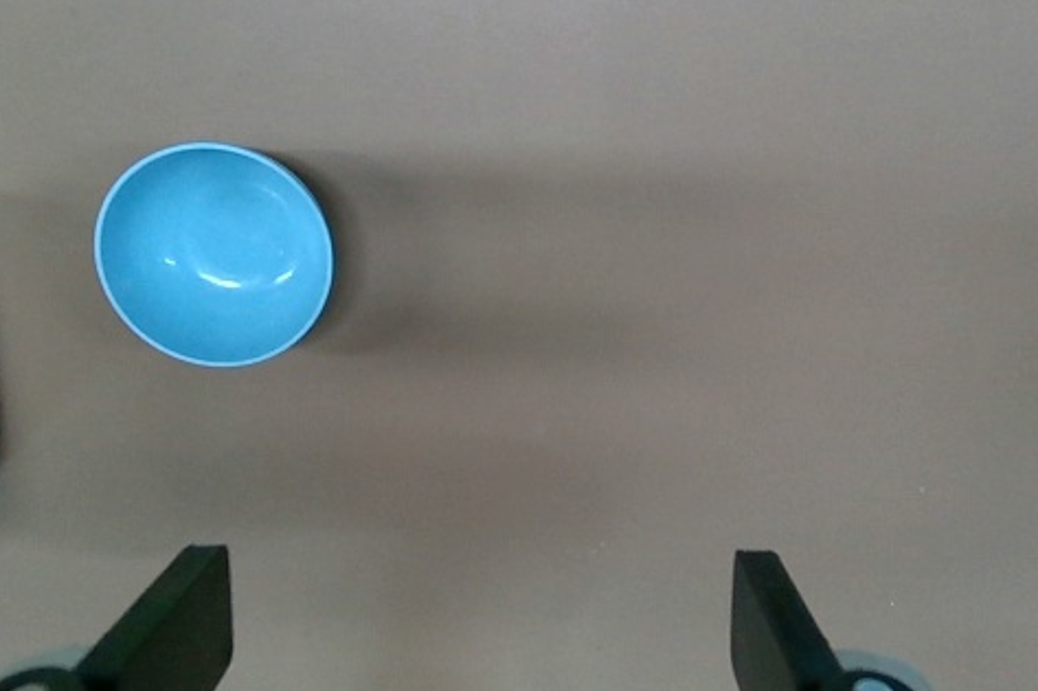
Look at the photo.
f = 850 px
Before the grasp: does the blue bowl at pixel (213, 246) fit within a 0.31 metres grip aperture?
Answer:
Yes.
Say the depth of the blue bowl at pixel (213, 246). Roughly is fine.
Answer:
54 centimetres.
